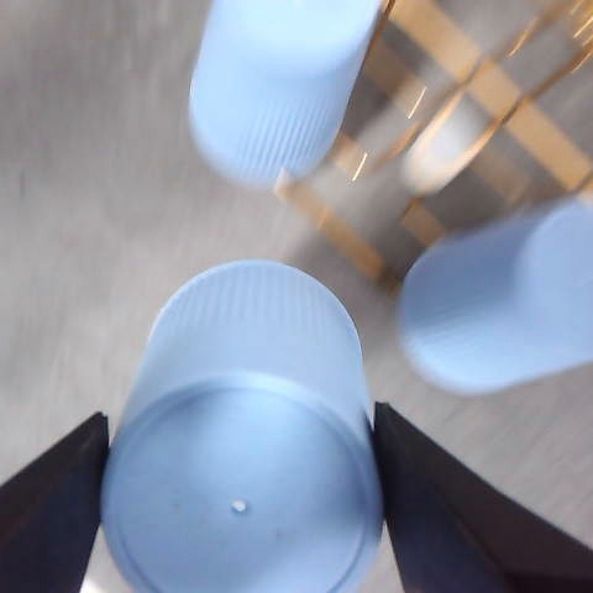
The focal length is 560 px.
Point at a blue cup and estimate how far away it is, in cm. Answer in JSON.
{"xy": [242, 478], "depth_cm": 10.9}
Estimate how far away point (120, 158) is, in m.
0.343
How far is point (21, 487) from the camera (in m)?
0.089
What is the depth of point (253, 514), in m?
0.110
